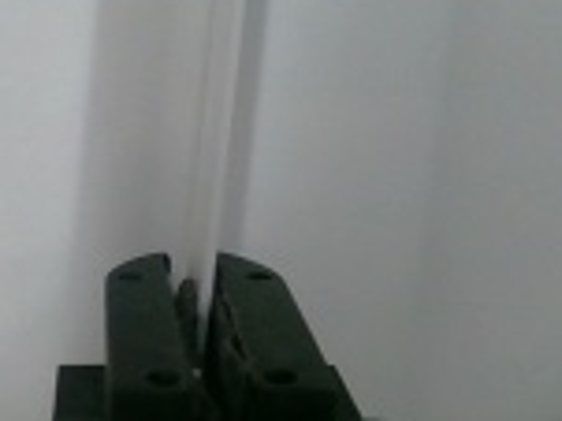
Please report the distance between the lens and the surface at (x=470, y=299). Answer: about 186 millimeters
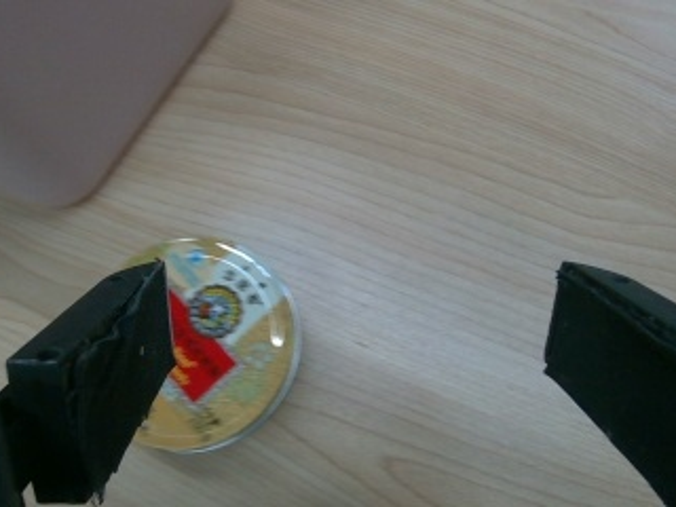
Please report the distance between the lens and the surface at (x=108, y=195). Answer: about 191 millimeters
